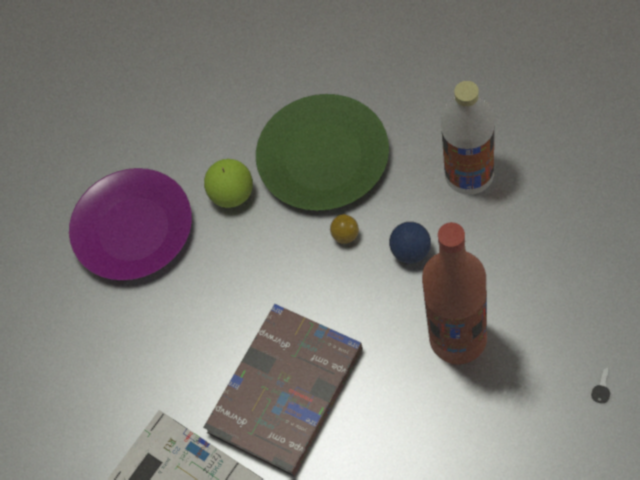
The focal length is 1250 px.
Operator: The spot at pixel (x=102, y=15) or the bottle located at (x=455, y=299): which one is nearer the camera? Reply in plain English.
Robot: It looks like the bottle located at (x=455, y=299) is nearer.
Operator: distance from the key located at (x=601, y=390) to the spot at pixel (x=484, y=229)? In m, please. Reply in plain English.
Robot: About 0.3 m.
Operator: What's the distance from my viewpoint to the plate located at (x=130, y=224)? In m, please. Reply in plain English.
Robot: Maybe 1.8 m.
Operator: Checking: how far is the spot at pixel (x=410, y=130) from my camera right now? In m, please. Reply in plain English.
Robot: Looks like 1.8 m.
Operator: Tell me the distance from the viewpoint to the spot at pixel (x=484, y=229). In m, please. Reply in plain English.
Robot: It's roughly 1.7 m from the lens.
